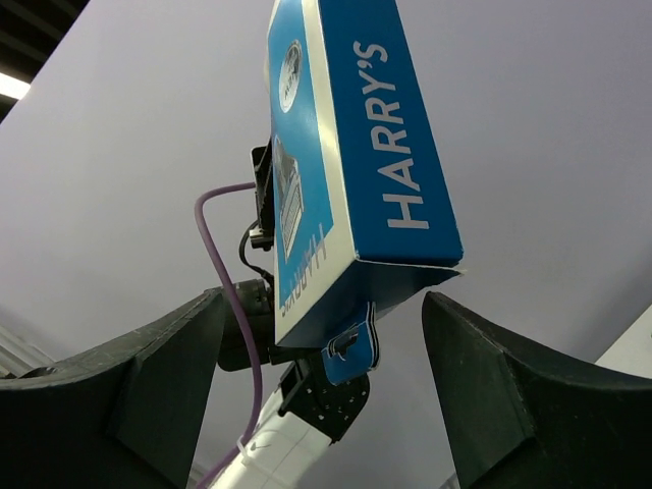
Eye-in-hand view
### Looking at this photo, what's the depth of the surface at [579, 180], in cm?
62.0 cm.

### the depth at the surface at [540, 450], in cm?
6.8 cm.

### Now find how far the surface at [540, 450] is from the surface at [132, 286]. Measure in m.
0.635 m.

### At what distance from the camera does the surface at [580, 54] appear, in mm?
589 mm.

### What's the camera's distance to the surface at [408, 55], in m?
0.137 m.

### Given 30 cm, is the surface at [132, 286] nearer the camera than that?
Nope.

